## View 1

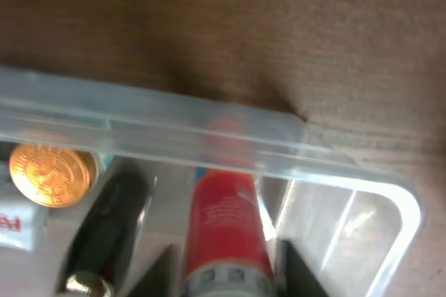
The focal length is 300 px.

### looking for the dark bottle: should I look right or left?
left

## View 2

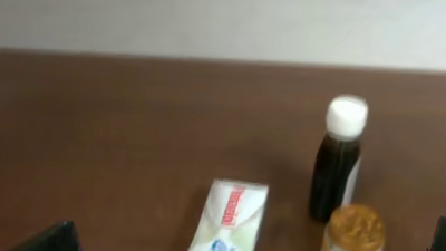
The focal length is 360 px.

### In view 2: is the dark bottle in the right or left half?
right

